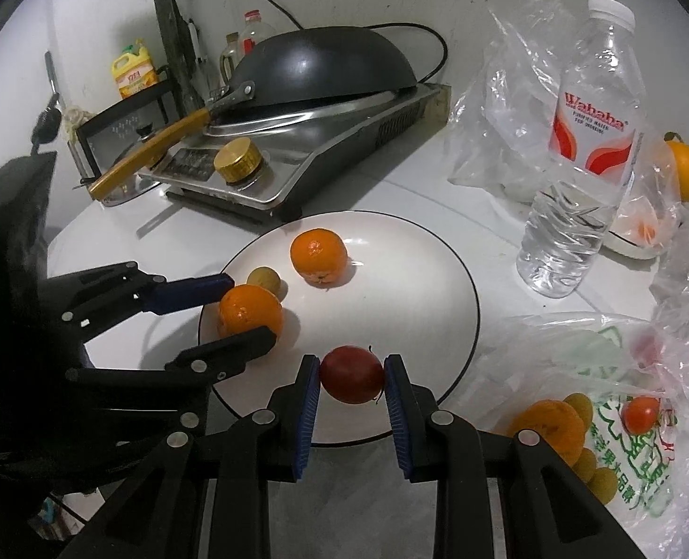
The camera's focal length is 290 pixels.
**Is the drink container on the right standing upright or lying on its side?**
It is standing upright.

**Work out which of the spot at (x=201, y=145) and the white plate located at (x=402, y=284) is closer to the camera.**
The white plate located at (x=402, y=284)

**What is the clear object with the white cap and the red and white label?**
A plastic water bottle

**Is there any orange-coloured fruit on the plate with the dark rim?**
Yes, there is orange-coloured fruit on that plate.

